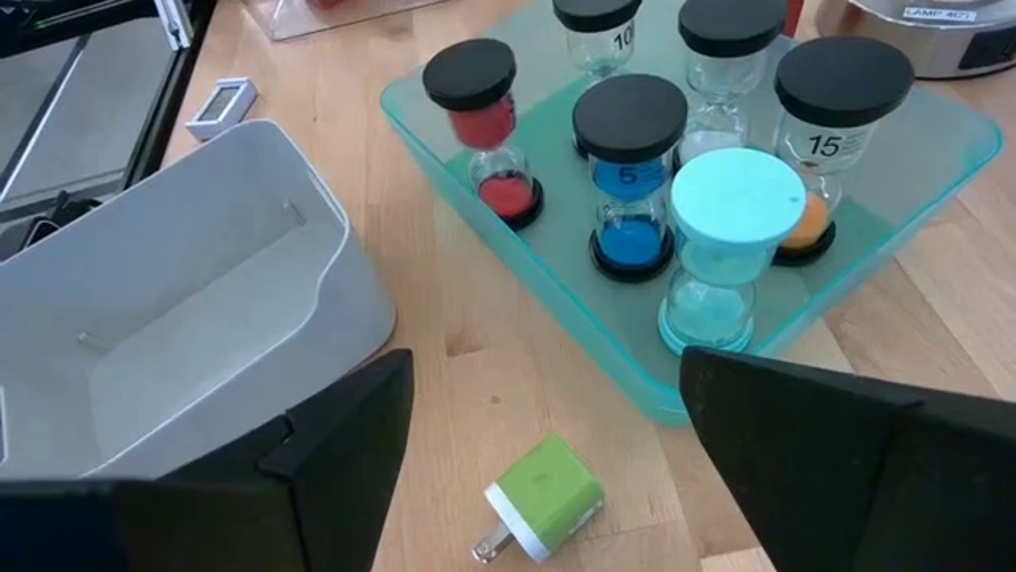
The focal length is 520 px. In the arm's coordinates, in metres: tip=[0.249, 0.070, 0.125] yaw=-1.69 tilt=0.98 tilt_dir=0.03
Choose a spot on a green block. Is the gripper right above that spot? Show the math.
Green block: at (540, 496)
Going straight down, the gripper lands at: (597, 494)
Offset right in the picture ≈ -0.022 m
Offset up in the picture ≈ -0.002 m
Picture right, in the arm's axes = (cos(yaw), sin(yaw)) = (cos(-1.69), sin(-1.69)) = (-0.119, -0.993)
Picture up, in the arm's axes = (-sin(yaw), cos(yaw)) = (0.993, -0.119)
Move = offset right × picture right + offset up × picture up = -0.022 × (-0.119, -0.993) + (-0.002) × (0.993, -0.119) = (0.001, 0.022) m
Target = tip + move = (0.249, 0.070) + (0.001, 0.022) = (0.250, 0.092) m
Length of the move = √(0.001² + 0.022²) = 0.022 m
Lined up (within 0.02 m)? 0.022 ≥ 0.02, so no
